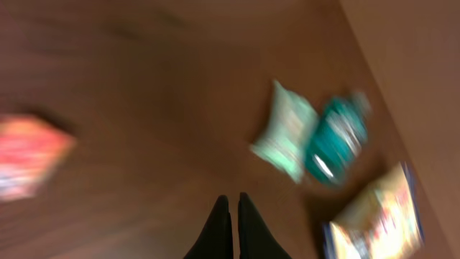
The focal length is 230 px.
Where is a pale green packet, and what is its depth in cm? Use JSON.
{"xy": [288, 140], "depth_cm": 34.2}
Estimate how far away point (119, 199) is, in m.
0.277
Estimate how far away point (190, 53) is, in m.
0.352
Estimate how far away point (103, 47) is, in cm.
30.8
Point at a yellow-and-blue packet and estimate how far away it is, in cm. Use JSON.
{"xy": [377, 215], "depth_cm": 35.8}
